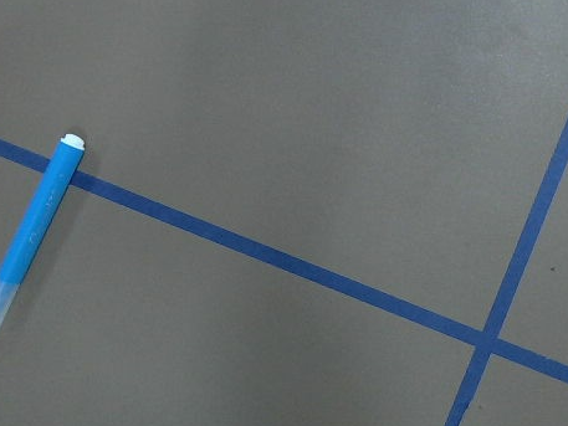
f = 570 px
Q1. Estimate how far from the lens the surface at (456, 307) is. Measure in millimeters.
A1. 348 millimeters

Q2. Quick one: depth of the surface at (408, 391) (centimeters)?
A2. 35.1 centimeters

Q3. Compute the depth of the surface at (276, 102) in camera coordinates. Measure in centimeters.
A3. 35.9 centimeters

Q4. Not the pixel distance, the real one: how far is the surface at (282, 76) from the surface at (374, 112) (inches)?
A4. 2.4 inches

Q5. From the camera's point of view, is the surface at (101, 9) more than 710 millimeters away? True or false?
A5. false

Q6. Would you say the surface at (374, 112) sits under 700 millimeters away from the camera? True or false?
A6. true

